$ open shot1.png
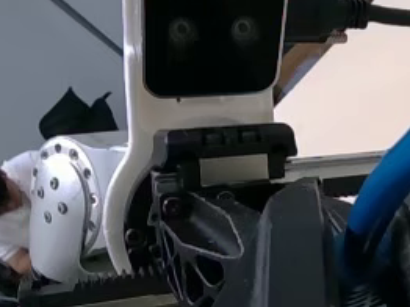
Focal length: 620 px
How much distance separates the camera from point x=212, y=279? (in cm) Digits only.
13.9
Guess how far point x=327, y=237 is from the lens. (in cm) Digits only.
7.2
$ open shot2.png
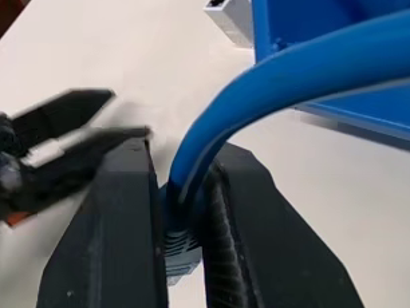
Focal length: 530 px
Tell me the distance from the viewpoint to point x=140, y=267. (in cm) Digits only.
6.4
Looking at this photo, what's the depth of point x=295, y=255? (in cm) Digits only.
6.9
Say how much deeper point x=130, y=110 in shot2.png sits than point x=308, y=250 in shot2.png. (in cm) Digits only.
29.5
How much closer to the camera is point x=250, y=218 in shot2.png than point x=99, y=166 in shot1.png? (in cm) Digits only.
17.4
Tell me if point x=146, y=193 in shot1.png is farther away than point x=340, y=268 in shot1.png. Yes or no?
yes
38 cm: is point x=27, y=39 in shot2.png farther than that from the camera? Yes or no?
yes
